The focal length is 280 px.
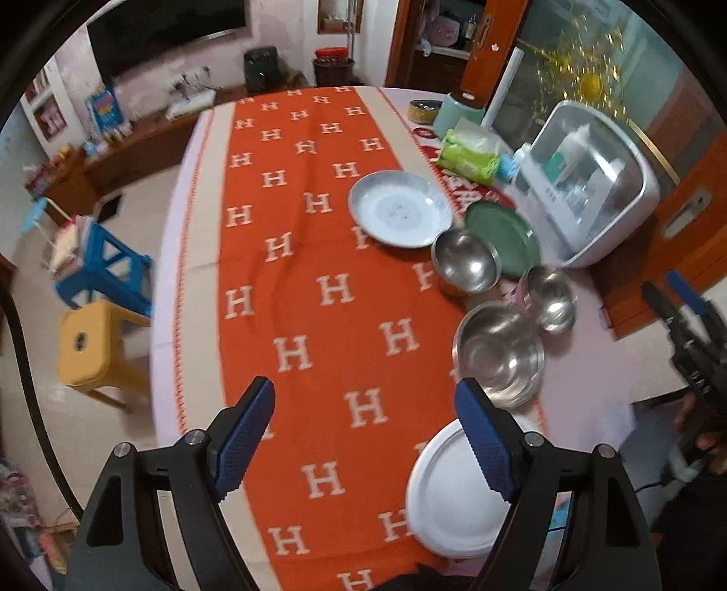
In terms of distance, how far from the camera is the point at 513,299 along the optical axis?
1.468 ft

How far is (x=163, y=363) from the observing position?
1.132ft

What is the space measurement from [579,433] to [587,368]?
0.13 meters

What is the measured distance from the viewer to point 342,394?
36.3 cm

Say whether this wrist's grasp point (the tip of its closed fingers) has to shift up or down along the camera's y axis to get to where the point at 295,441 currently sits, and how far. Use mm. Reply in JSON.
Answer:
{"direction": "down", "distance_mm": 141}

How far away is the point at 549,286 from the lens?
1.319ft

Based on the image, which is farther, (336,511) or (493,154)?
(493,154)

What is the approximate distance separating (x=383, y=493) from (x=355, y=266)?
0.34m

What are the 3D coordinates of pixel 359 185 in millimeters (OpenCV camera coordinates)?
(-4, -219, 468)

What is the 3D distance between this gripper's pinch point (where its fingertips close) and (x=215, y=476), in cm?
8.2

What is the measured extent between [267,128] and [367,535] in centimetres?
84.2

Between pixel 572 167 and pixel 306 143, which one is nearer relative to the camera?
pixel 572 167

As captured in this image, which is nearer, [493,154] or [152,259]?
[493,154]

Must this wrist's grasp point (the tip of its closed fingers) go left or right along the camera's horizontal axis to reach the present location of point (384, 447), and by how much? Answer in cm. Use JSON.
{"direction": "right", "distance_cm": 3.0}

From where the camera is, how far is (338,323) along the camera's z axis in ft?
1.31

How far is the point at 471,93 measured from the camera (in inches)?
20.01

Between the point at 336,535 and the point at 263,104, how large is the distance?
994 mm

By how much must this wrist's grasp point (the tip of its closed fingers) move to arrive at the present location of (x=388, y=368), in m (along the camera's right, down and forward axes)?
(0.037, 0.050, 0.251)

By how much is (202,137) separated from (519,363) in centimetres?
87.3

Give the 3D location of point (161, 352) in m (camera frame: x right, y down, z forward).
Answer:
(-0.313, 0.069, 0.351)

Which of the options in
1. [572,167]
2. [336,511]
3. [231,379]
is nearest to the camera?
[336,511]

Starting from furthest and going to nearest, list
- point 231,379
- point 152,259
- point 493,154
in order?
point 152,259, point 493,154, point 231,379

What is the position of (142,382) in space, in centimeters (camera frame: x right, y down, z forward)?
(-84.7, 28.8, 80.6)

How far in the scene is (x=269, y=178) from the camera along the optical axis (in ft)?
1.63

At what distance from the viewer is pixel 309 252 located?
440 mm

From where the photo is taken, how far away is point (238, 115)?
0.59m

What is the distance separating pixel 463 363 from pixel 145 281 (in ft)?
4.92
